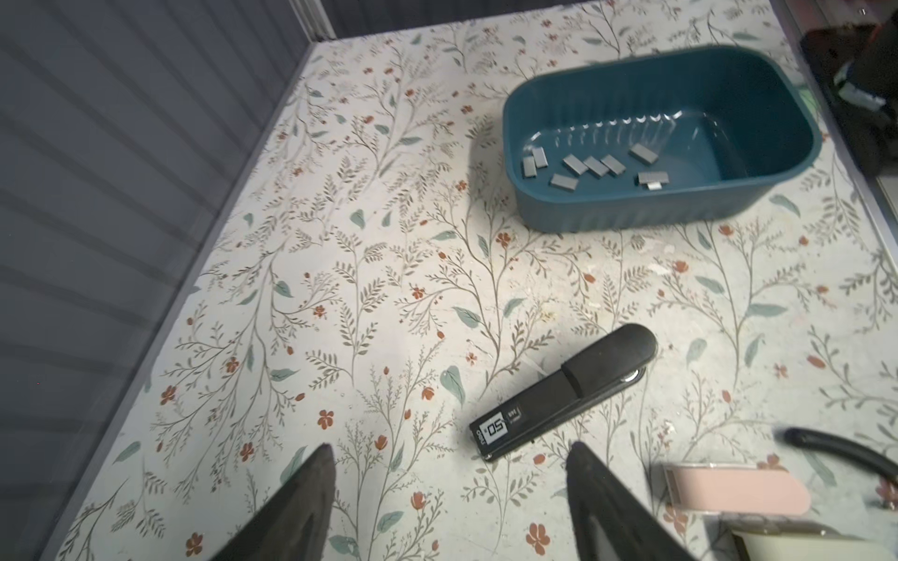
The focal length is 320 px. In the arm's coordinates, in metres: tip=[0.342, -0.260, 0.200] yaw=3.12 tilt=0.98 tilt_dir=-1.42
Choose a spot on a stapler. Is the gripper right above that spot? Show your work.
Stapler: at (563, 391)
Where the gripper would land: (504, 460)
Gap right in the picture ≈ 0.049 m
Gap up in the picture ≈ 0.040 m
Picture right, in the arm's axes = (cos(yaw), sin(yaw)) = (cos(3.12), sin(3.12)) = (-1.000, 0.022)
Picture up, in the arm's axes = (-sin(yaw), cos(yaw)) = (-0.022, -1.000)
Move = gap right × picture right + gap up × picture up = 0.049 × (-1.000, 0.022) + 0.040 × (-0.022, -1.000) = (-0.050, -0.039) m
Goal = tip + move = (0.342, -0.260) + (-0.050, -0.039) = (0.292, -0.299) m
Distance to move = √((-0.050)² + (-0.039)²) = 0.063 m
Lined up (within 0.02 m)? 0.063 ≥ 0.02, so no
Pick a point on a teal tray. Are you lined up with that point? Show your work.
Teal tray: at (632, 213)
Where the gripper would land: (504, 460)
Gap right in the picture ≈ 0.133 m
Gap up in the picture ≈ 0.182 m
Picture right, in the arm's axes = (cos(yaw), sin(yaw)) = (cos(3.12), sin(3.12)) = (-1.000, 0.022)
Picture up, in the arm's axes = (-sin(yaw), cos(yaw)) = (-0.022, -1.000)
Move = gap right × picture right + gap up × picture up = 0.133 × (-1.000, 0.022) + 0.182 × (-0.022, -1.000) = (-0.137, -0.179) m
Goal = tip + move = (0.342, -0.260) + (-0.137, -0.179) = (0.205, -0.439) m
Distance to move = √((-0.137)² + (-0.179)²) = 0.225 m
Lined up (within 0.02 m)? 0.225 ≥ 0.02, so no
